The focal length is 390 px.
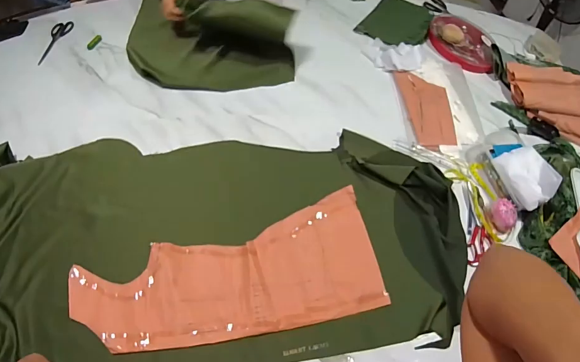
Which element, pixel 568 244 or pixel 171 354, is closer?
pixel 171 354

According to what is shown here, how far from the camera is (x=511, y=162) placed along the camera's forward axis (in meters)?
0.815

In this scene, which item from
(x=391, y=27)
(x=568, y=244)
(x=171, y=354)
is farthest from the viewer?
(x=391, y=27)

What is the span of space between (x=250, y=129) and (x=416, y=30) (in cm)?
67.3

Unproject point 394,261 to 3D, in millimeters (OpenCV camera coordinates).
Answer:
(208, 153, 734)

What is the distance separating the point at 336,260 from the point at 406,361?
23.6 centimetres

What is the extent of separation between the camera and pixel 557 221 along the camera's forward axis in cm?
76.8

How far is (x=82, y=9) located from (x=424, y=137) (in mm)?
1138

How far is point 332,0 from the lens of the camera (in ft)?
3.839

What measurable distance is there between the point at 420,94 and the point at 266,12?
0.434m

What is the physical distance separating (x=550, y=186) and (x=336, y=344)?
60.8 centimetres

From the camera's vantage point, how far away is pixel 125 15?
106.5cm

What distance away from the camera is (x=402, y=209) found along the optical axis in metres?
0.796

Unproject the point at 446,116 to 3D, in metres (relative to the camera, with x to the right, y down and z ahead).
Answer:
(0.404, -0.180, 0.936)

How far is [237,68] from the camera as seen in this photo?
3.172ft

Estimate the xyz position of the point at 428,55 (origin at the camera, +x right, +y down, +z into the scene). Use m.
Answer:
(0.404, -0.380, 1.043)

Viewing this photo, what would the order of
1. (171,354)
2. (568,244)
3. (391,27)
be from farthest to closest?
(391,27)
(568,244)
(171,354)

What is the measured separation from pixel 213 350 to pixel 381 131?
60.6 centimetres

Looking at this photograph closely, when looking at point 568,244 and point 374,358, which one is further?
point 568,244

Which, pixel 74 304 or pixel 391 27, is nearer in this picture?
pixel 74 304

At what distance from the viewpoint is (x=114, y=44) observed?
100.0cm

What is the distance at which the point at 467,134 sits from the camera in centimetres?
93.0

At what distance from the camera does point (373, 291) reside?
69.2 centimetres
